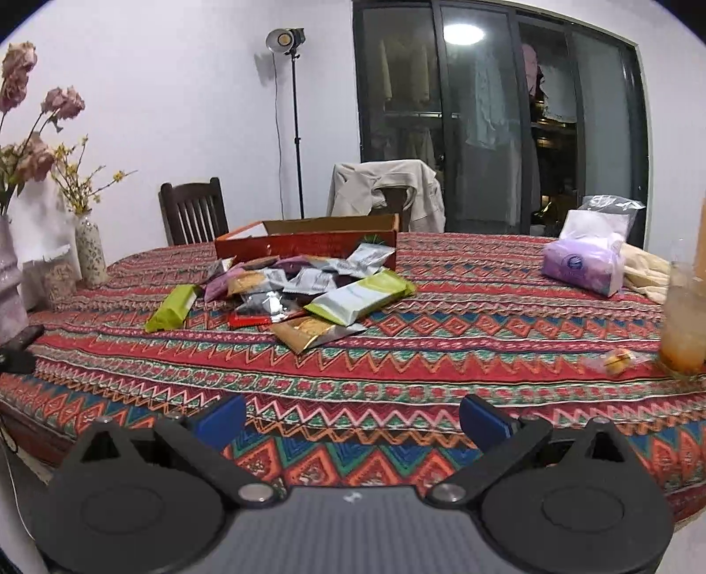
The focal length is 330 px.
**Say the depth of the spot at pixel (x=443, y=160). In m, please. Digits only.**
1.99

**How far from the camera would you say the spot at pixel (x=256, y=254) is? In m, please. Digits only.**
0.55

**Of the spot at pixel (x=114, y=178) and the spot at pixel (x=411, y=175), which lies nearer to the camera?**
spot at pixel (x=114, y=178)

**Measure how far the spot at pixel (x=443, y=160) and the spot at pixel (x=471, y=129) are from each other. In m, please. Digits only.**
0.36

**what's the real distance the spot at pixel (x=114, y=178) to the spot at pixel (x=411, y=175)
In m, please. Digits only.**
1.18

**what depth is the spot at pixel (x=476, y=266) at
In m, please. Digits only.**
0.55

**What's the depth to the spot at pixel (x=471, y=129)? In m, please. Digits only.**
1.95

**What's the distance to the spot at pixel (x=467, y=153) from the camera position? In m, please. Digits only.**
2.03

